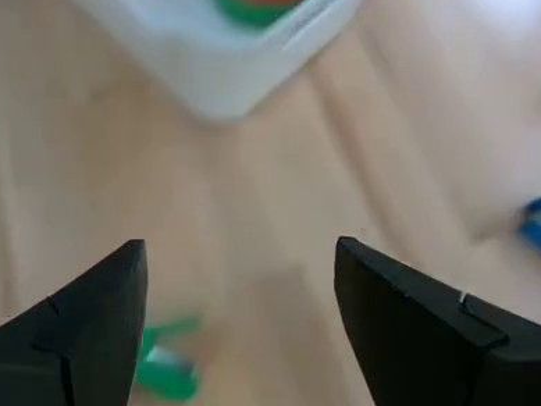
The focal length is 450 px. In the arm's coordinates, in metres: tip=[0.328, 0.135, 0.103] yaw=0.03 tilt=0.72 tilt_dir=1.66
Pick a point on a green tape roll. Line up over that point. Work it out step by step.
Green tape roll: at (248, 13)
Going straight down, the gripper lands at: (243, 310)
Error right in the picture ≈ 0.007 m
Error up in the picture ≈ 0.159 m
Picture right, in the arm's axes = (cos(yaw), sin(yaw)) = (cos(0.03), sin(0.03)) = (1.000, 0.030)
Picture up, in the arm's axes = (-sin(yaw), cos(yaw)) = (-0.030, 1.000)
Move = error right * picture right + error up * picture up = 0.007 * (1.000, 0.030) + 0.159 * (-0.030, 1.000) = (0.002, 0.159) m
New position = tip + move = (0.328, 0.135) + (0.002, 0.159) = (0.330, 0.294) m
Distance to move = sqrt(0.002^2 + 0.159^2) = 0.159 m
Lined up before the move (within 0.02 m)? 0.159 >= 0.02, so no
